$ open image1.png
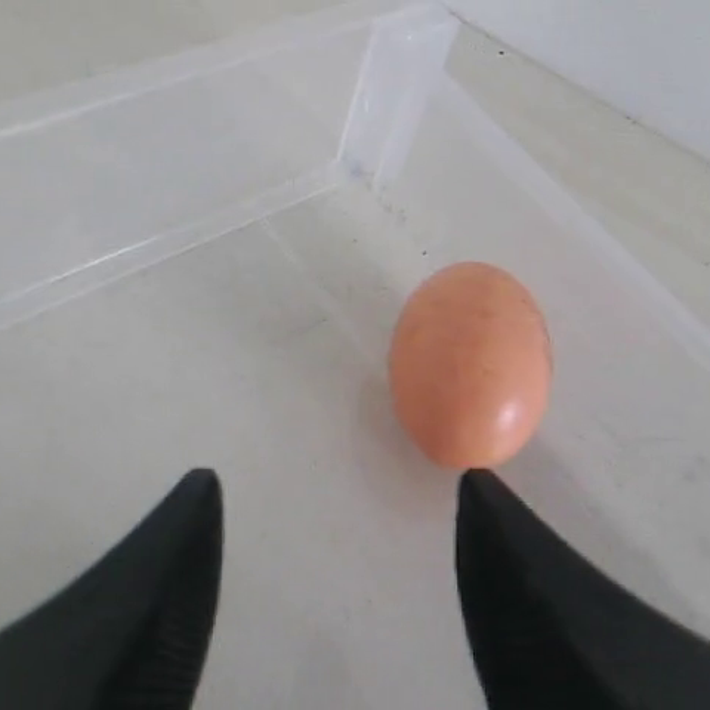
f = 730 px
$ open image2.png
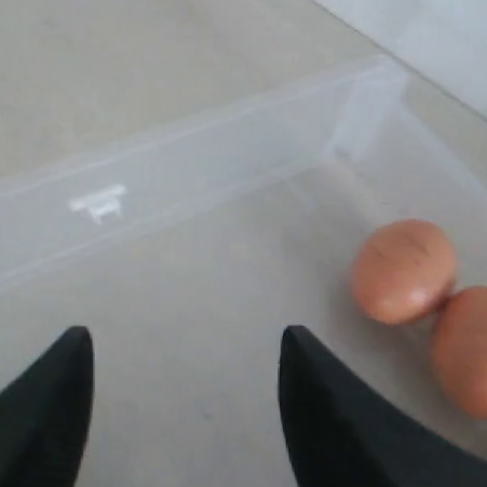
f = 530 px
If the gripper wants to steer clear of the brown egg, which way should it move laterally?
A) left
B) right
A)
